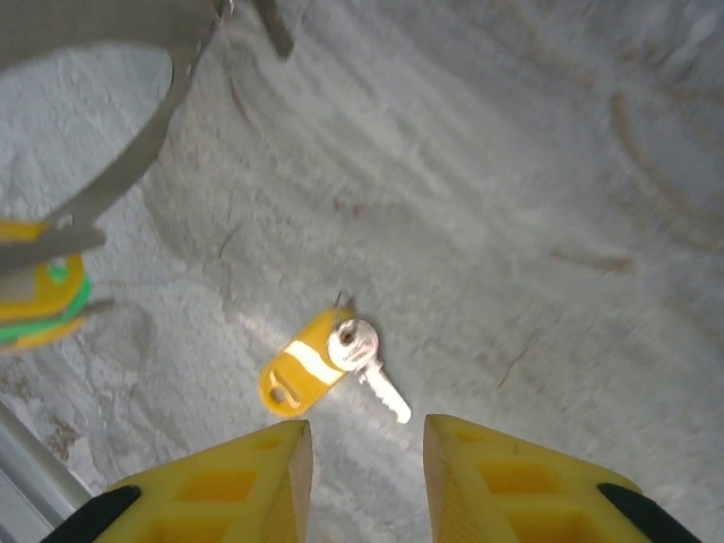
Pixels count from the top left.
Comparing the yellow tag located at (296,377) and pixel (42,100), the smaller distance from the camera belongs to the yellow tag located at (296,377).
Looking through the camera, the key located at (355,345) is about 0.154 m away.
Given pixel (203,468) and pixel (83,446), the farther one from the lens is pixel (83,446).
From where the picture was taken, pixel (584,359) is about 0.133 m away.
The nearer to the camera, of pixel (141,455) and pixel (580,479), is pixel (580,479).
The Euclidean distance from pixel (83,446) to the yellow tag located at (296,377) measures 0.114 m.
